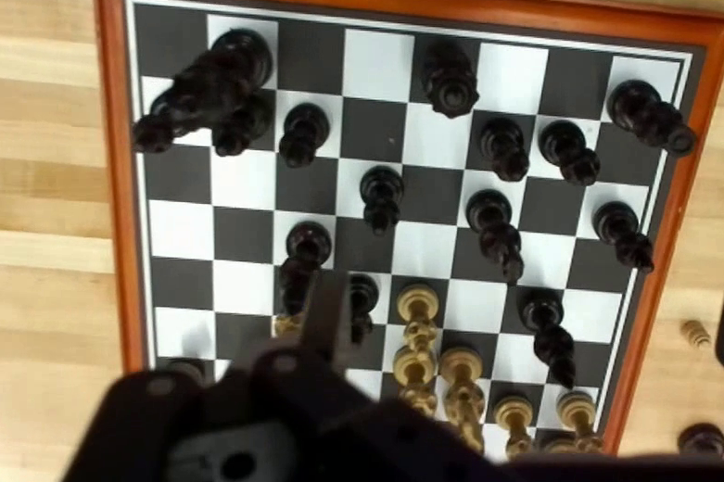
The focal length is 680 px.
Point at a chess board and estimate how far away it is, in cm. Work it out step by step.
Location: (425, 246)
Edges: (113, 185), (672, 244)
Apparent size = √((672 - 113)² + (244 - 185)²) = 562 px
Real size ≈ 36.8 cm
Depth = focal length · real size / apparent size = 680 · 36.8 / 562 = 44.5 cm
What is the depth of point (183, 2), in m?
0.385
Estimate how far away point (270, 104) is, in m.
0.410
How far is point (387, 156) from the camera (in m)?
0.425
